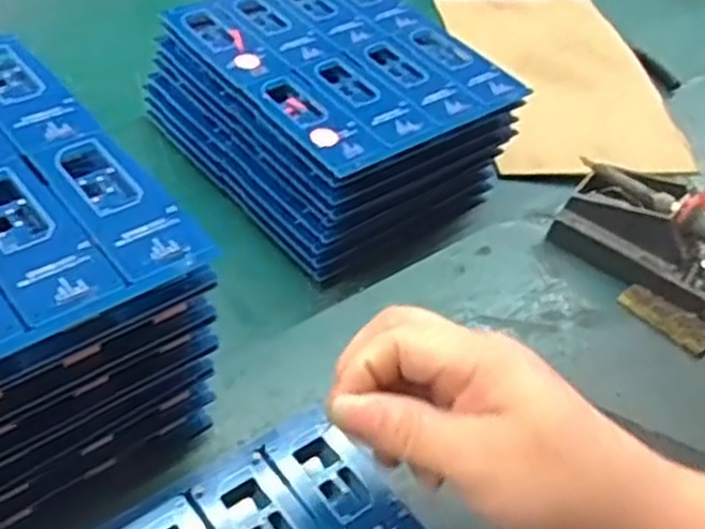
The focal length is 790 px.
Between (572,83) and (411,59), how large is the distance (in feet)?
0.718

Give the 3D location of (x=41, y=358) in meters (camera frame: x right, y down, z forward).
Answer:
(-0.123, 0.037, 0.306)

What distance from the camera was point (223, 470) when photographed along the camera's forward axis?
0.368 meters

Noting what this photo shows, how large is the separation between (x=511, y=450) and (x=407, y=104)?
0.851 ft

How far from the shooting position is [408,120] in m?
0.475

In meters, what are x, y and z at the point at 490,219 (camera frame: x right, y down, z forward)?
(0.093, -0.031, 0.550)

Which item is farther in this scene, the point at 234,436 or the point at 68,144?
the point at 234,436

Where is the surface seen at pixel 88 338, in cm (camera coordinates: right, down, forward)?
(-10.7, 3.0, 31.5)

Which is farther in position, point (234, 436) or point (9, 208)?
point (234, 436)

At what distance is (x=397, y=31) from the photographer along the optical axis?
0.544 metres

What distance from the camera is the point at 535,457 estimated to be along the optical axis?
28.8 centimetres

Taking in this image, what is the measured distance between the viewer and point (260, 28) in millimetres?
522

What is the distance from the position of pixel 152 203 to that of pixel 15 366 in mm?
87

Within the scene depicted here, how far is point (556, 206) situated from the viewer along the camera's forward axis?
56.2 centimetres

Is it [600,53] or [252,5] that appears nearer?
[252,5]

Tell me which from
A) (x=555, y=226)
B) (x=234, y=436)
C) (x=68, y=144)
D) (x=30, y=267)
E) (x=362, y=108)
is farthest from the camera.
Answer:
(x=555, y=226)

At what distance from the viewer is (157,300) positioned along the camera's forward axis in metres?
0.326

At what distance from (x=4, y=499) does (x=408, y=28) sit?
39.0cm

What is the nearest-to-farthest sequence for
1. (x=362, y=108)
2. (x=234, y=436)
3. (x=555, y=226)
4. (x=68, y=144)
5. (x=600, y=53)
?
1. (x=68, y=144)
2. (x=234, y=436)
3. (x=362, y=108)
4. (x=555, y=226)
5. (x=600, y=53)

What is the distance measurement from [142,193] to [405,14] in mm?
294

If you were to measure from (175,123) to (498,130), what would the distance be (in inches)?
8.48

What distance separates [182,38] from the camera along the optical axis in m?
0.509

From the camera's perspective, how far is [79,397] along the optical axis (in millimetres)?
328
